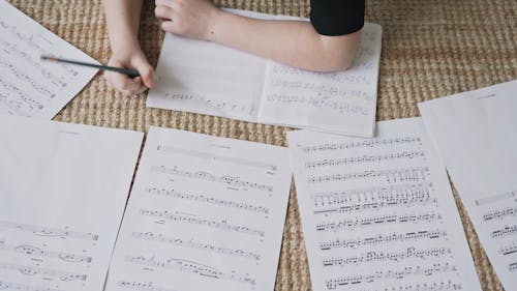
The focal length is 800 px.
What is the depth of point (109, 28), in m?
1.213
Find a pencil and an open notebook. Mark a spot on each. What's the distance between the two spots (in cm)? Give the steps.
Pencil: at (102, 67), depth ~ 115.0 cm
Open notebook: at (269, 85), depth ~ 120.4 cm
Gap across the image ~ 24.0 cm
Depth gap = 120.4 - 115.0 = 5.4 cm
Total distance = sqrt(gap across the image**2 + depth gap**2) = sqrt(24.0**2 + 5.4**2) = 24.6 cm
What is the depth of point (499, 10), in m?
1.286
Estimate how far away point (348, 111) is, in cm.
118.6
